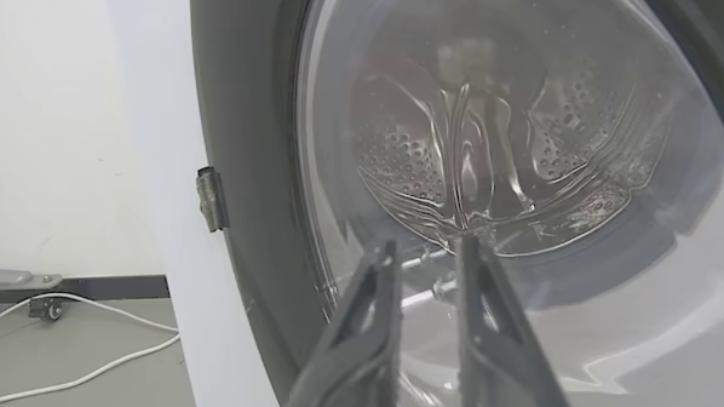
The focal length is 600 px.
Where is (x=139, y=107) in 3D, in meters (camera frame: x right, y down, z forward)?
(-0.162, -0.070, 0.463)

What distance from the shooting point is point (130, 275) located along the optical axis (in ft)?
3.997

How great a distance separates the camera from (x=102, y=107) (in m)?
1.074

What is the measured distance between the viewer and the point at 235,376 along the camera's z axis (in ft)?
1.816

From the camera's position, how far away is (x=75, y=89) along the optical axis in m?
1.067

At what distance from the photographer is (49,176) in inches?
45.02

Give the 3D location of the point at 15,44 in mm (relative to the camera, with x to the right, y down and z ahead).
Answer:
(-564, -260, 1048)

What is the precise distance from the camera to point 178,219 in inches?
19.46

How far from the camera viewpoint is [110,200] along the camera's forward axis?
3.779 feet

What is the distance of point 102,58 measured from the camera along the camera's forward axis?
1034mm

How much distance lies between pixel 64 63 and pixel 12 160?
21.9 centimetres

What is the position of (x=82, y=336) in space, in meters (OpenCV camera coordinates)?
(-0.501, 0.242, 1.136)

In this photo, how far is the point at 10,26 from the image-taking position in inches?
40.84
